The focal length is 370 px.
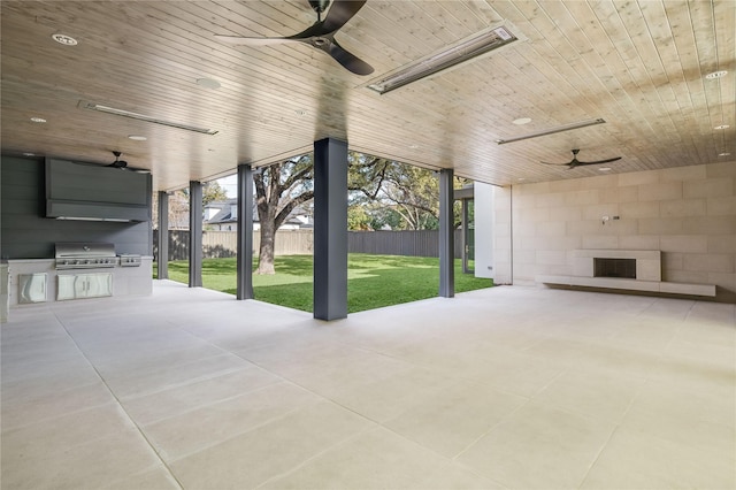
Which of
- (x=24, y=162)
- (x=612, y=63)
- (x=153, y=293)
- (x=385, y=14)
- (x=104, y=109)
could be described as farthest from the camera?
(x=153, y=293)

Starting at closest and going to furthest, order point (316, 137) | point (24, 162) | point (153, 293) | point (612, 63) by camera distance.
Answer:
point (612, 63), point (316, 137), point (24, 162), point (153, 293)

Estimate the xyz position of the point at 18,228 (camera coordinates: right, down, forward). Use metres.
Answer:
(-6.51, -0.31, 6.89)

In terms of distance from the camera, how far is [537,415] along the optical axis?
2.50 m

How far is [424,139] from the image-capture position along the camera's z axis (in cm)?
580

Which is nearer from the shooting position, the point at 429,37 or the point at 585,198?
the point at 429,37

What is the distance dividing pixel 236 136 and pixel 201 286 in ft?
17.1

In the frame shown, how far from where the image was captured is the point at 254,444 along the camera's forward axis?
214 centimetres

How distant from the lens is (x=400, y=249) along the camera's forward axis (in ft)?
67.6

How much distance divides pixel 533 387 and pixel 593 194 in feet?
25.0

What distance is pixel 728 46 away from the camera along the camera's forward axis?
307cm

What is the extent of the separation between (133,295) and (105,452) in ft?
22.3

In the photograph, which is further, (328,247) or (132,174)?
(132,174)

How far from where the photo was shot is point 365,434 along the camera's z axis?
2.26 meters

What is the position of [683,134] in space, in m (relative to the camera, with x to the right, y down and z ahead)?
(4.70, -1.65, 5.50)

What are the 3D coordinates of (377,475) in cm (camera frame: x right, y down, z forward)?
(5, 116, 186)

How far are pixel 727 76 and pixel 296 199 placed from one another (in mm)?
10562

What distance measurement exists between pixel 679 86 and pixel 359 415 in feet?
14.9

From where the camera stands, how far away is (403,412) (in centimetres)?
254

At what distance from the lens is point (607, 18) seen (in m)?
2.70

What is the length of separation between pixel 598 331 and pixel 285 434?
4.37 meters

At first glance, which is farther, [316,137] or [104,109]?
[316,137]

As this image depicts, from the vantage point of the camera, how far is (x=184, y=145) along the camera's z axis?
6121 millimetres
